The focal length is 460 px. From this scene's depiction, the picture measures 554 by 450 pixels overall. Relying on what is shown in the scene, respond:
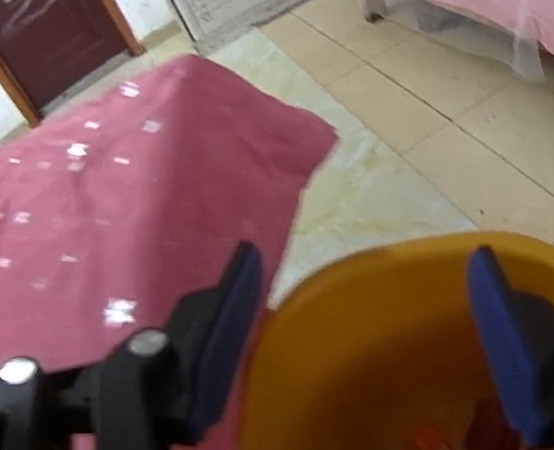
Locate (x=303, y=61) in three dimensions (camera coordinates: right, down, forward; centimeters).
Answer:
(9.5, -65.7, 177.1)

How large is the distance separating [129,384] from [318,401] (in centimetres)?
29.0

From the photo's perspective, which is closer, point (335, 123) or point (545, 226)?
point (545, 226)

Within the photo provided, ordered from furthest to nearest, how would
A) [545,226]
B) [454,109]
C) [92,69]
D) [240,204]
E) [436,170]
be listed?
[92,69] → [454,109] → [436,170] → [545,226] → [240,204]

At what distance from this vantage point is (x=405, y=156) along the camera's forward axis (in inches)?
48.04

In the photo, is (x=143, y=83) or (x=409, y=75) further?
(x=409, y=75)

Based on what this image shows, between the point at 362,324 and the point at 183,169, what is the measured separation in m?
0.166

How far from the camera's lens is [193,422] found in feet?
0.238

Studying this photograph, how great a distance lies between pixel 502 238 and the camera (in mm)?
251

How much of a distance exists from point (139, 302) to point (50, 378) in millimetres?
110

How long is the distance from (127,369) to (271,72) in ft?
6.069

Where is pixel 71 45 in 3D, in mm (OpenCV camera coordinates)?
(-1324, -1032, 2491)

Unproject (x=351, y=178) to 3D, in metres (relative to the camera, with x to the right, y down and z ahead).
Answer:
(0.207, -0.129, 1.260)

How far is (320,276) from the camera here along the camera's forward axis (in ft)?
0.965

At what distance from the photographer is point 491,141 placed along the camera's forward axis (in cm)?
111.6

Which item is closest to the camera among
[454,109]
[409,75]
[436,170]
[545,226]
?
[545,226]

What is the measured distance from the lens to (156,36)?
2.606 meters

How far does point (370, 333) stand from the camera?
1.091ft

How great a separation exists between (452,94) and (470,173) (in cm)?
33.6

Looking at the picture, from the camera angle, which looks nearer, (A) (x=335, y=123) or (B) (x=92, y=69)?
(A) (x=335, y=123)

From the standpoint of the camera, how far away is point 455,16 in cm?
141.7

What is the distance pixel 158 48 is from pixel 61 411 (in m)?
2.785

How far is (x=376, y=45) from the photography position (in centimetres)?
162.7
